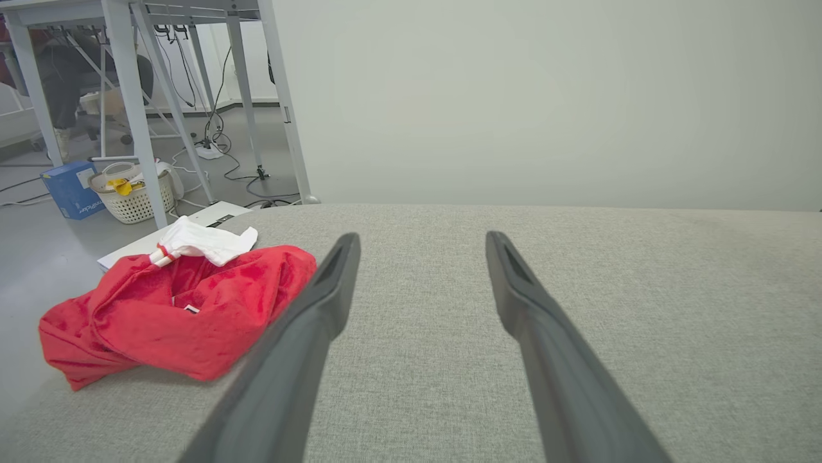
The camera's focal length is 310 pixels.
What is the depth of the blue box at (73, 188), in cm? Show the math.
Physical span ≈ 20.0 cm
Opposite edges: (65, 165), (83, 218)
Apparent span = √((83 − 65)² + (218 − 165)²) = 56 px
Distance from the camera = focal length × physical span / apparent span = 310 × 20.0 / 56 = 110.7 cm
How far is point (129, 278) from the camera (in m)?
0.23
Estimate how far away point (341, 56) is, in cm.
56.2
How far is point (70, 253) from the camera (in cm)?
95.2
